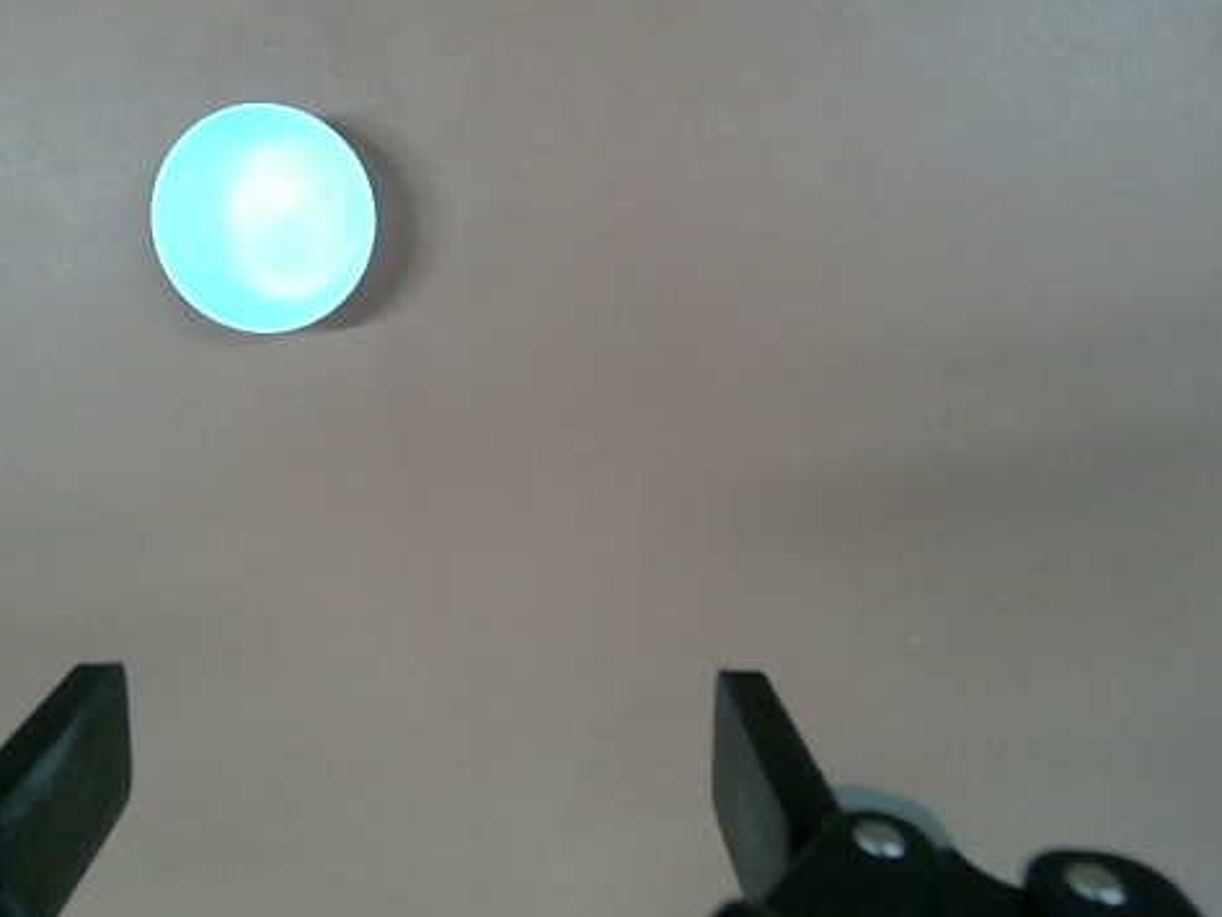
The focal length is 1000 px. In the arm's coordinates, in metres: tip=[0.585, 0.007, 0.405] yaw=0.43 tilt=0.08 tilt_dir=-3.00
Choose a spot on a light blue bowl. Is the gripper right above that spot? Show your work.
Light blue bowl: at (264, 202)
Going straight down, the gripper lands at: (528, 367)
Offset right in the image ≈ -0.146 m
Offset up in the image ≈ 0.095 m
Image right, in the arm's axes = (cos(yaw), sin(yaw)) = (cos(0.43), sin(0.43)) = (0.909, 0.417)
Image up, in the arm's axes = (-sin(yaw), cos(yaw)) = (-0.417, 0.909)
Move = offset right · image right + offset up · image up = -0.146 · (0.909, 0.417) + 0.095 · (-0.417, 0.909) = (-0.172, 0.025) m
New position = tip + move = (0.585, 0.007) + (-0.172, 0.025) = (0.413, 0.032) m
Distance to move = √((-0.172)² + 0.025²) = 0.174 m
Lined up (within 0.02 m)? 0.174 ≥ 0.02, so no
